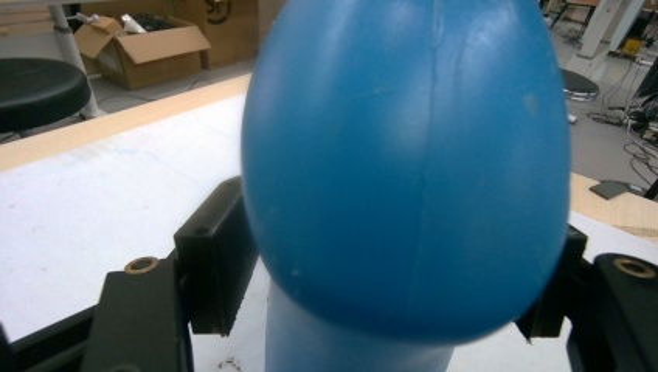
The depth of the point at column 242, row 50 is 248.1cm.
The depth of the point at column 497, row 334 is 19.3cm.
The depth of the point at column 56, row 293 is 18.9cm.
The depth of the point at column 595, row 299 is 6.1cm.
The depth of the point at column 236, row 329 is 18.2cm.
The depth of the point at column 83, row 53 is 200.2cm.
